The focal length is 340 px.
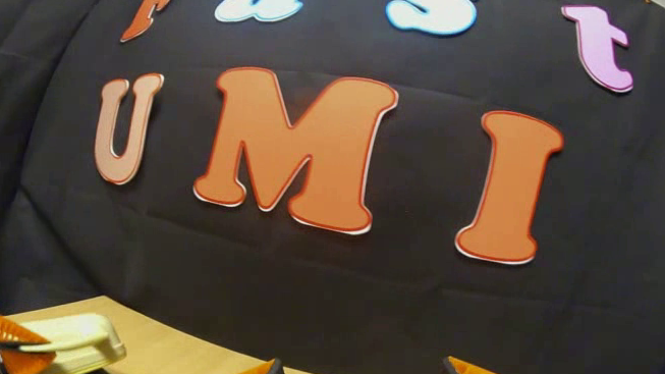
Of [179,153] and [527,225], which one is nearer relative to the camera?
[527,225]

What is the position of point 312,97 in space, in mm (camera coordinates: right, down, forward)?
(-40, -192, 597)

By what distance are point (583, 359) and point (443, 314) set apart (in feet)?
1.27

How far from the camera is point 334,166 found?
581mm

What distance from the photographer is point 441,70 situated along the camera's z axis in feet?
1.81

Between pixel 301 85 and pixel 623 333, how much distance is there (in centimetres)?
94.3

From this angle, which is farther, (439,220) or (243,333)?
(243,333)

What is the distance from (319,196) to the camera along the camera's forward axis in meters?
0.59

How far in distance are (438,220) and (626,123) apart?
48.8 centimetres

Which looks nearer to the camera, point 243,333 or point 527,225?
point 527,225

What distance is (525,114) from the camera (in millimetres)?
514

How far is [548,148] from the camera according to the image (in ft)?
1.65

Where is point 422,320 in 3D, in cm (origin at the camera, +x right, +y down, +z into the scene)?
(16.8, 28.6, 55.5)

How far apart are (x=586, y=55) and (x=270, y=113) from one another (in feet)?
2.20

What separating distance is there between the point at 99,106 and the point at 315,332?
906 millimetres

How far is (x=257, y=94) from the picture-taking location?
0.62 m

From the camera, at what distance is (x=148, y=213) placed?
0.68 meters

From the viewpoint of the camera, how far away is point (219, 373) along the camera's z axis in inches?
21.89

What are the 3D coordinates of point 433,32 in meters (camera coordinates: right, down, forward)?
(0.188, -0.353, 0.557)

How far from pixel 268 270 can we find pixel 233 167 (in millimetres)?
238

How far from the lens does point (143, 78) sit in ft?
2.29
